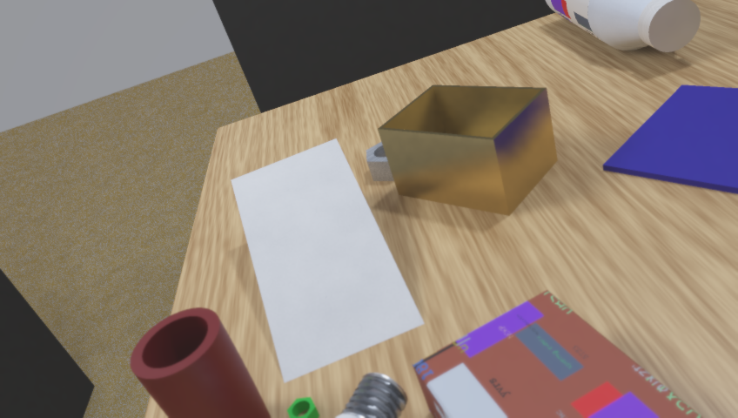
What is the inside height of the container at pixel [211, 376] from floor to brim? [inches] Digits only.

2

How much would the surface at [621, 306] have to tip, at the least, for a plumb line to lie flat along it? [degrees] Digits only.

90

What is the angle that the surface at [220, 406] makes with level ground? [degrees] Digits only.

88

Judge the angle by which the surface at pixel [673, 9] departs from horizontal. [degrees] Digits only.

90

